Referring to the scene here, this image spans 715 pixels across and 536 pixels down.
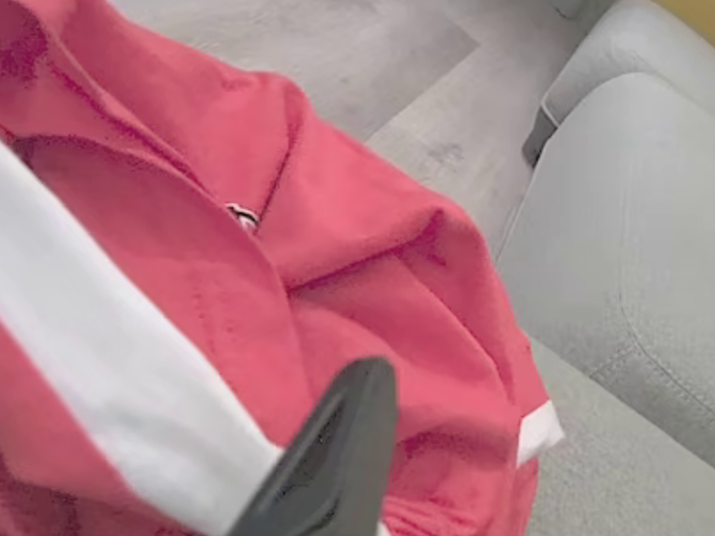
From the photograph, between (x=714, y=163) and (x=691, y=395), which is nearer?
(x=691, y=395)

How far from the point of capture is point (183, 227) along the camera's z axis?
189 mm

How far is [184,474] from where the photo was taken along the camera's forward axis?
0.482 ft

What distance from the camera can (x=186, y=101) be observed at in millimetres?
216

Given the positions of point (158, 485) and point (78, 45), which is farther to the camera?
point (78, 45)

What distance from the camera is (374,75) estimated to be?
1669 mm

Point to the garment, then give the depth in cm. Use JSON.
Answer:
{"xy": [133, 384], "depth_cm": 15.0}

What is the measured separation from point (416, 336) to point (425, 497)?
41mm

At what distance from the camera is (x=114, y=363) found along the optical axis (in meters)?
0.151

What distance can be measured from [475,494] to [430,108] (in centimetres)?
156.4

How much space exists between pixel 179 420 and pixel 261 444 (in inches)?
0.53

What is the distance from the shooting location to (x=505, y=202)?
1.573 meters

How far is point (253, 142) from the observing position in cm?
23.0

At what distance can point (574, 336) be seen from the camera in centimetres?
64.2

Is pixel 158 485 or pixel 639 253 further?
pixel 639 253

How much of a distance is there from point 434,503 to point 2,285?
92 mm

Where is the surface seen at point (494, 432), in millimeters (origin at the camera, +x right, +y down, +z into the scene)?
(32, 39, 201)

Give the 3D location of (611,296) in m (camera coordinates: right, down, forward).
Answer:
(0.198, 0.022, 0.658)
